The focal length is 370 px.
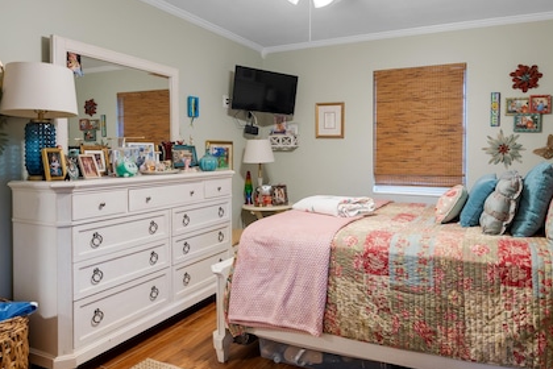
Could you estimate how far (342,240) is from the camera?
1.93 metres

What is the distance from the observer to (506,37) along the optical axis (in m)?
3.25

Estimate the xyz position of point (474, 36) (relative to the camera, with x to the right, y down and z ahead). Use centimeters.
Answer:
(193, -144, 338)

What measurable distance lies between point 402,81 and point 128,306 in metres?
3.16

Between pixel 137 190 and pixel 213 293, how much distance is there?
1.19 meters

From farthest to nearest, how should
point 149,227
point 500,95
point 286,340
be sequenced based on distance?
point 500,95 → point 149,227 → point 286,340

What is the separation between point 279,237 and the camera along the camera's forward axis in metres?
2.07

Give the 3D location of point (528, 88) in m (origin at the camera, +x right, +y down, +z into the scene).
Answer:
(2.34, -0.88, 3.18)

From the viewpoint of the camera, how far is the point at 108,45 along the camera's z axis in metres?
2.84

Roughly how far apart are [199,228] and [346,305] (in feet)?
4.91

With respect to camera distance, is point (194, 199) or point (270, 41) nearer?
point (194, 199)

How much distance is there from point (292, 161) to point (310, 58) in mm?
1211

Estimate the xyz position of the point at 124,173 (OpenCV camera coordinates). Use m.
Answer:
(-1.00, -0.08, 2.62)

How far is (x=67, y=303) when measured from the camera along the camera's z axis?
7.04ft

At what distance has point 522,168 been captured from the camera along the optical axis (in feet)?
10.7

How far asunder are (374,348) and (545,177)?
4.04 ft

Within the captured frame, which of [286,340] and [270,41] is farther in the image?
[270,41]

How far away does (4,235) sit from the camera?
2348mm

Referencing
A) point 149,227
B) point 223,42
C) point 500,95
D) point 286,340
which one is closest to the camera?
point 286,340

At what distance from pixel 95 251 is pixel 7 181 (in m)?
0.67

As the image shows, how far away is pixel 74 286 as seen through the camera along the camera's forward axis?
2162mm

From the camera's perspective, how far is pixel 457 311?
163cm

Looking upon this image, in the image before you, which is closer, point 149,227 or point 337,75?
point 149,227
